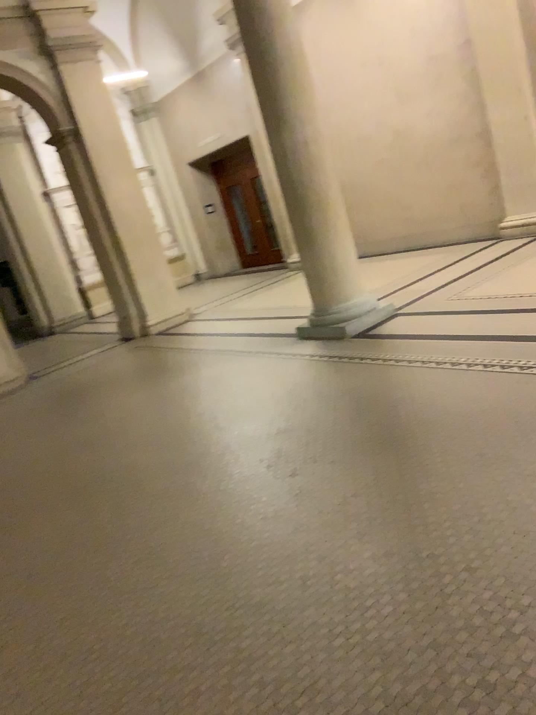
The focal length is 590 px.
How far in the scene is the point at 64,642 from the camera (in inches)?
92.3

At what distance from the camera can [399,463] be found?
9.71 ft

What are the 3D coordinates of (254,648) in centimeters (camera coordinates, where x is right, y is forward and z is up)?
(-4, 202, -101)

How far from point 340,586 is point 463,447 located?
1086 mm

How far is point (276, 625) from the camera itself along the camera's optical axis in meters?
2.09

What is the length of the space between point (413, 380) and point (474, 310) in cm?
138

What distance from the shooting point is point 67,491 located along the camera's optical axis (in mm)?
3818

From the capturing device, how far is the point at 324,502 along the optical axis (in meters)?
2.81

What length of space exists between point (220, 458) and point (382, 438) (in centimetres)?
101

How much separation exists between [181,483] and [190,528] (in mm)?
557

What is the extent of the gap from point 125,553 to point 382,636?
1.42 meters

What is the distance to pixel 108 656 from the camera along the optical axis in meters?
2.19

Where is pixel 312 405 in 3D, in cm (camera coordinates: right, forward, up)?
(32, 410, -38)

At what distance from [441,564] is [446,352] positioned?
2.37 metres

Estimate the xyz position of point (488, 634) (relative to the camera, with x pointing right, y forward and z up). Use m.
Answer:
(0.67, 1.80, -0.86)

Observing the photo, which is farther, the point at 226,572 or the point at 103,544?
the point at 103,544

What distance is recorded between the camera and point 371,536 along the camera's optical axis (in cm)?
244

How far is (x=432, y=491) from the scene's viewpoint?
263cm

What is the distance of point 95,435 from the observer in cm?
478
